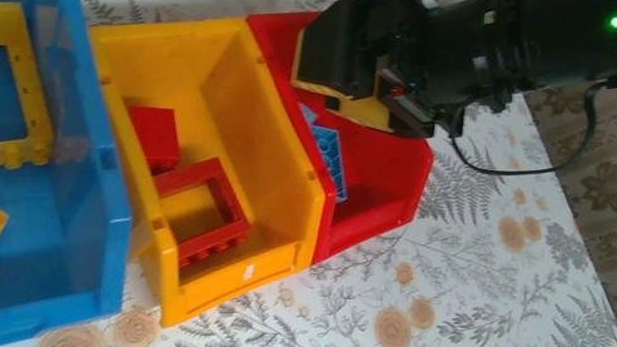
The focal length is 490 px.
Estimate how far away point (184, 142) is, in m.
0.377
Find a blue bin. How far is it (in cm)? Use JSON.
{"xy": [54, 272], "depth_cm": 30.4}
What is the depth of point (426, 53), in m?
0.276
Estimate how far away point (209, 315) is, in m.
0.348
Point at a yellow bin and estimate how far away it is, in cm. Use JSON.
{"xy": [200, 69], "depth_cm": 36.5}
